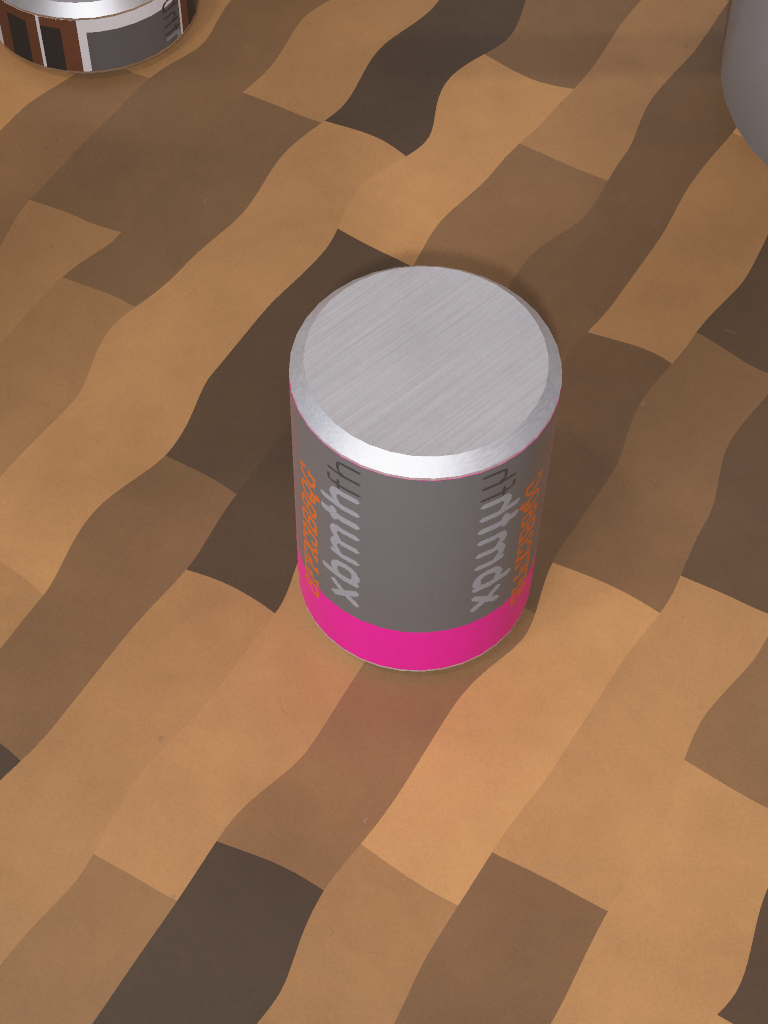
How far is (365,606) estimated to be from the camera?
1.697 ft

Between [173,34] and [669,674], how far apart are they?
330 millimetres

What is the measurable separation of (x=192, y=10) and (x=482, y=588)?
1.029 feet

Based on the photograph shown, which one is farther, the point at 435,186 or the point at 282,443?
the point at 435,186

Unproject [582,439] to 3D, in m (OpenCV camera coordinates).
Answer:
(0.067, -0.025, 0.598)

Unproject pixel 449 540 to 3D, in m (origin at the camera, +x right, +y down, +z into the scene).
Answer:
(0.018, 0.008, 0.483)

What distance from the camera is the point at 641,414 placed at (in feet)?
1.984

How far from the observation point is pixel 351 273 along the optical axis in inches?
25.17

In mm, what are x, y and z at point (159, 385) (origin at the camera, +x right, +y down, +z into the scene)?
(-77, -44, 609)

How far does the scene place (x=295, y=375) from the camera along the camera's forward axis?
47.5 cm

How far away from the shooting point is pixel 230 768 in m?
0.527

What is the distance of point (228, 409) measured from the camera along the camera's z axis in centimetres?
60.4

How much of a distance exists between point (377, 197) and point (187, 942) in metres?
0.294

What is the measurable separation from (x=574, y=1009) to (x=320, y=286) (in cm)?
27.4

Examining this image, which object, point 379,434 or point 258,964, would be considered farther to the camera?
point 258,964

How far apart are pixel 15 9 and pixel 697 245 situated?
0.273 meters

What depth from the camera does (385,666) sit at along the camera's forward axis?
0.542m

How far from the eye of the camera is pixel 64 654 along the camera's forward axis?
54.8 cm

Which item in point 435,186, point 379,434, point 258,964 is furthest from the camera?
point 435,186

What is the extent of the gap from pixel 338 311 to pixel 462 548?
74 mm

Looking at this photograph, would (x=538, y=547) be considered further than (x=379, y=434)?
Yes

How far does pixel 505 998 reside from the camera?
0.489 m

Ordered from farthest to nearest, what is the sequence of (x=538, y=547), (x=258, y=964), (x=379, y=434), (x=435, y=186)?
(x=435, y=186) → (x=538, y=547) → (x=258, y=964) → (x=379, y=434)
